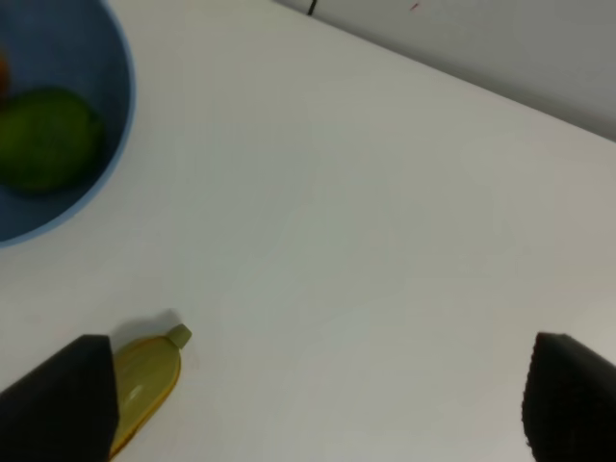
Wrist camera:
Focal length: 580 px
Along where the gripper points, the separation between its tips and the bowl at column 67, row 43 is 339 millimeters.
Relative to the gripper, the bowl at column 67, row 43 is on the left.
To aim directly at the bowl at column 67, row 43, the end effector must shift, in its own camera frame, up.
